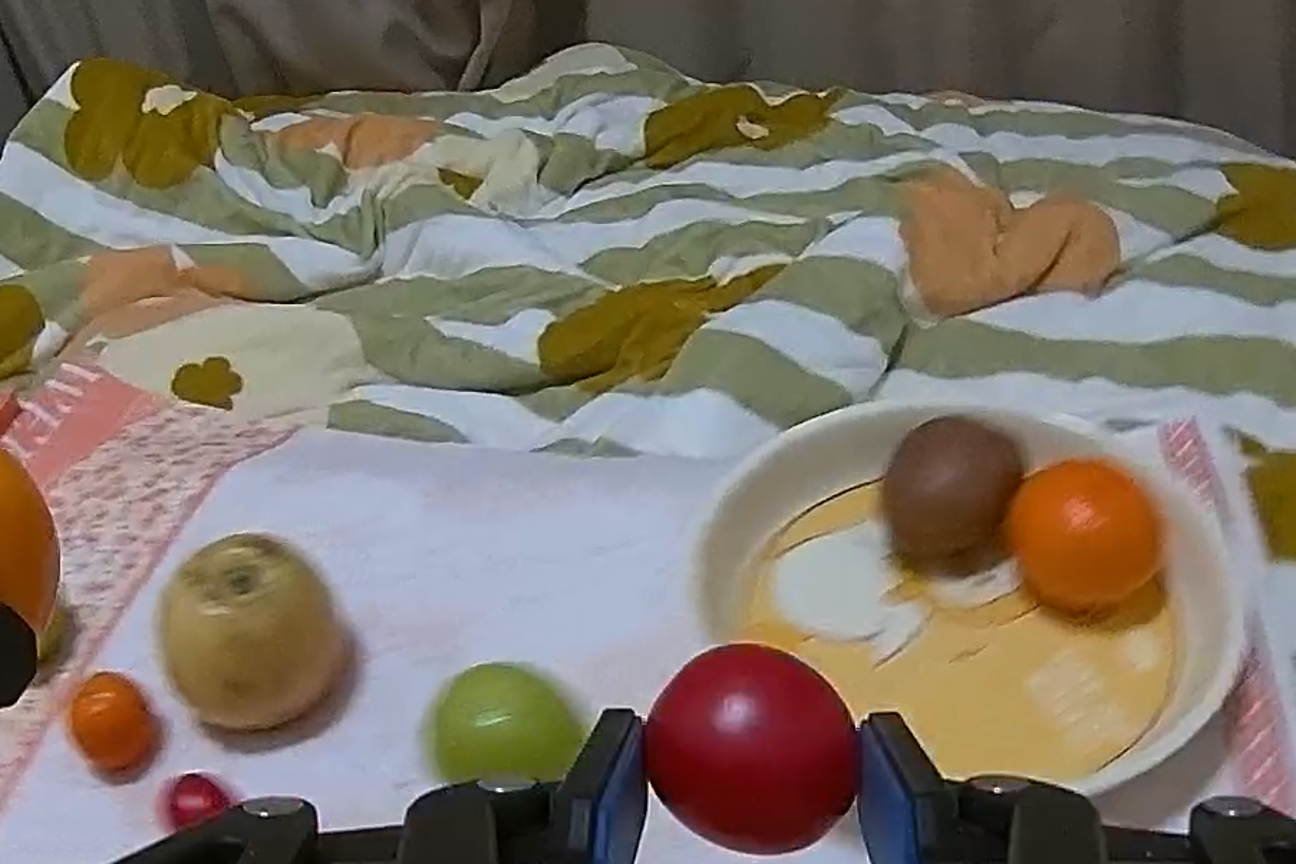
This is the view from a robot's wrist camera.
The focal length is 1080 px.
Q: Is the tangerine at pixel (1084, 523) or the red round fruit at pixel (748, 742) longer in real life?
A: the tangerine
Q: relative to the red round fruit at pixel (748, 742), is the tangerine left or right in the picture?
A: right
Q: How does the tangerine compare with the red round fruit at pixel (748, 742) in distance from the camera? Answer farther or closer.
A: farther
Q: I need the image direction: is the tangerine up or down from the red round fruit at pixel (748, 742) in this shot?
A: up
